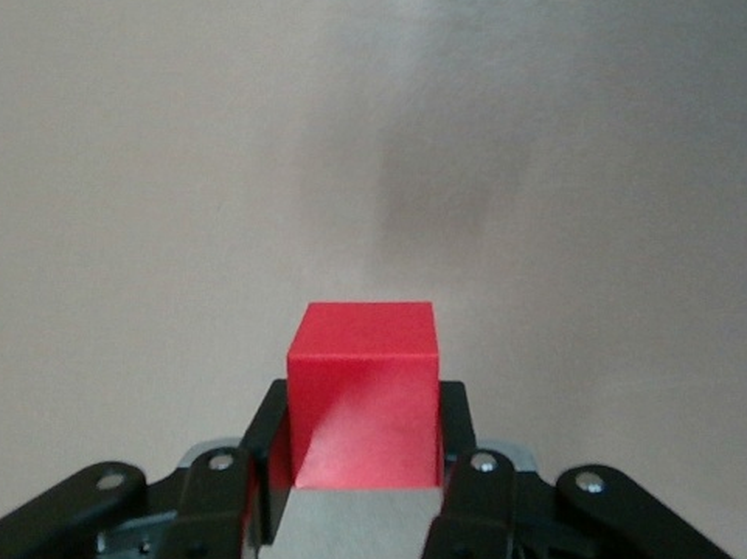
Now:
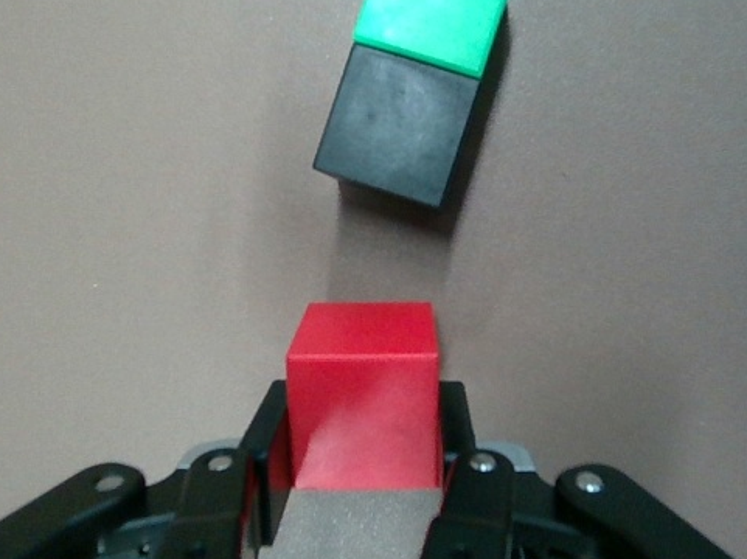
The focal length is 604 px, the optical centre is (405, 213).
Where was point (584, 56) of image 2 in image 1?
out of view
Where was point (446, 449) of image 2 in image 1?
on the gripper
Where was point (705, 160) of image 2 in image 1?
out of view
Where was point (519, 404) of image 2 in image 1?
[627, 97]
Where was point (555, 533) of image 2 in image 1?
on the gripper
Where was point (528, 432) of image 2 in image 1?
[633, 120]
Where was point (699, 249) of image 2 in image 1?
out of view
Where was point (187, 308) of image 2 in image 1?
[348, 9]
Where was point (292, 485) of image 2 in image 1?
on the gripper
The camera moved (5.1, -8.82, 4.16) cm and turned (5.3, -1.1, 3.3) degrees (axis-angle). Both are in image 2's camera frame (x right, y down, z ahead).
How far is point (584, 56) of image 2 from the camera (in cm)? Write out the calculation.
Same point in image 1: out of view, so can't triangulate
Depth ≈ 18.9 cm
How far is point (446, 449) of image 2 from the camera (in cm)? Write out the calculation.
Same point in image 1: it moves with the camera, so can't triangulate
Depth ≈ 12.6 cm
